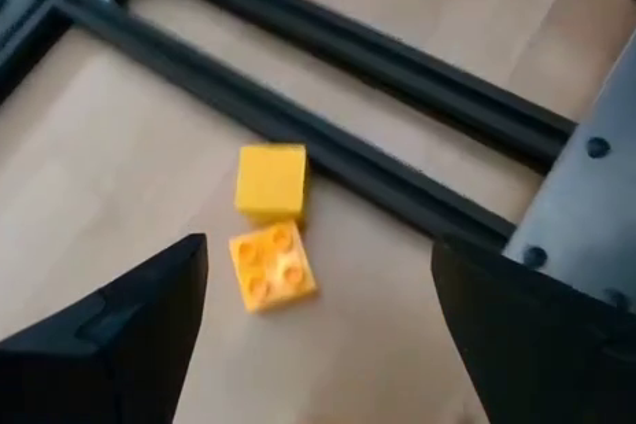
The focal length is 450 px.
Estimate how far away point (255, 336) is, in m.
0.209
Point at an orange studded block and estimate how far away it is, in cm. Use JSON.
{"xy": [276, 268], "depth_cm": 19.7}
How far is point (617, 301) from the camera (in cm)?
16.5
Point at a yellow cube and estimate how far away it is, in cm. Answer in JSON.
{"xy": [270, 183], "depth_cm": 20.0}
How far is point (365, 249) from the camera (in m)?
0.214
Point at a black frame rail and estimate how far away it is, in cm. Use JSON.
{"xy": [302, 32], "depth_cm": 24.3}
